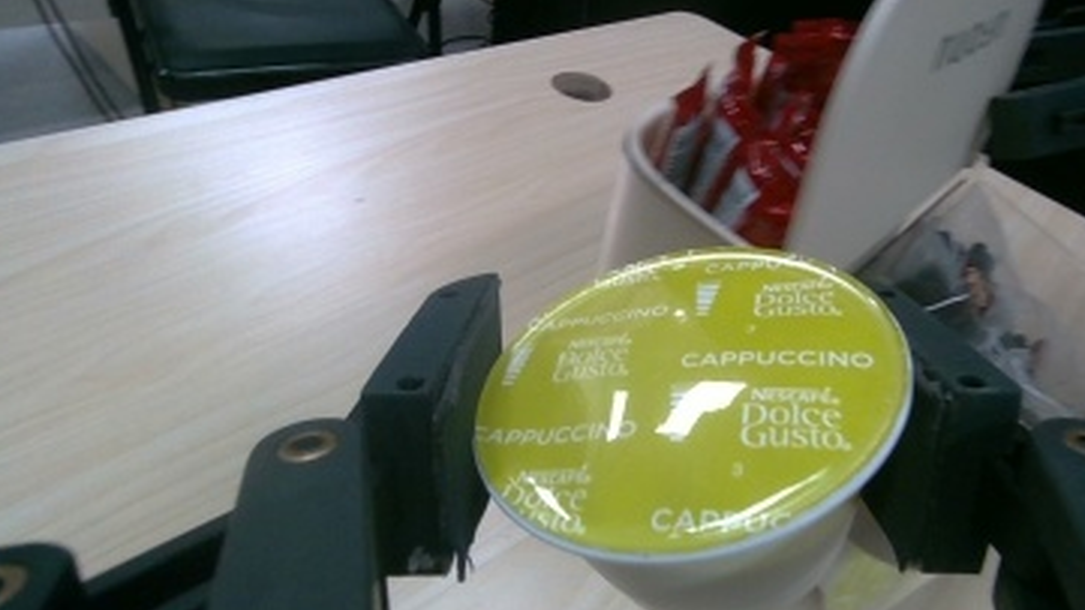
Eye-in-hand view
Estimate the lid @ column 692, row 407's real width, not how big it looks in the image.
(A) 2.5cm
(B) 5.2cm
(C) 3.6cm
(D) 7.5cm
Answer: (B)
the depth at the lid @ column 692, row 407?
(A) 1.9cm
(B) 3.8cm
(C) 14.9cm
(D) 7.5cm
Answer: (D)
